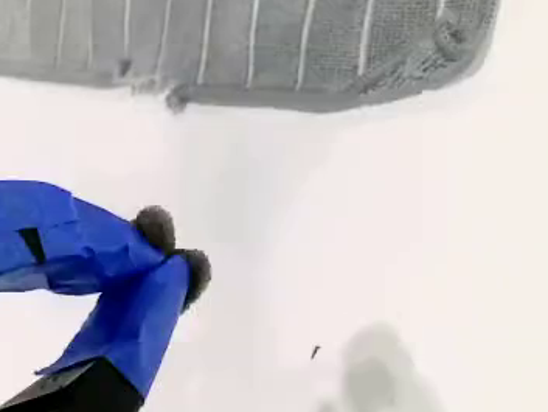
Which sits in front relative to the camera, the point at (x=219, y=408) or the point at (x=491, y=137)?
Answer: point at (x=491, y=137)
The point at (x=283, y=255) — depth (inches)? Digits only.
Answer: 10.3
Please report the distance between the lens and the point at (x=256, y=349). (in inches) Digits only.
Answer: 10.6
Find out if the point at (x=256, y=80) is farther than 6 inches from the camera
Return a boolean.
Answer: True
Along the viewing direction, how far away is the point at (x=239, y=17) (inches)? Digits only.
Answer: 10.5
